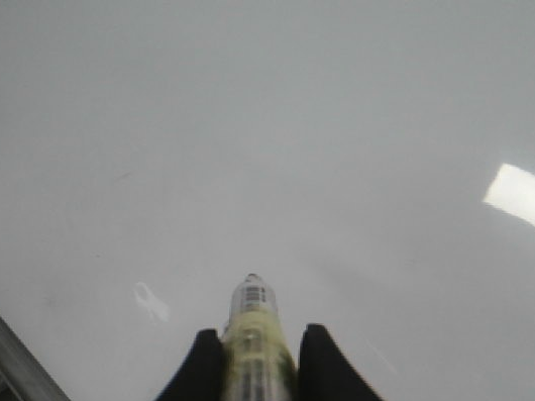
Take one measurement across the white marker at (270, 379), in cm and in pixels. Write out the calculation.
Actual size ≈ 1.3 cm
Edge pixels: (224, 379), (295, 379)
Size in the image = 295 − 224 = 71 px
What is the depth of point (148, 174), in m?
0.336
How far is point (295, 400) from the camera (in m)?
0.086
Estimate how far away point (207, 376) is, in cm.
8.9
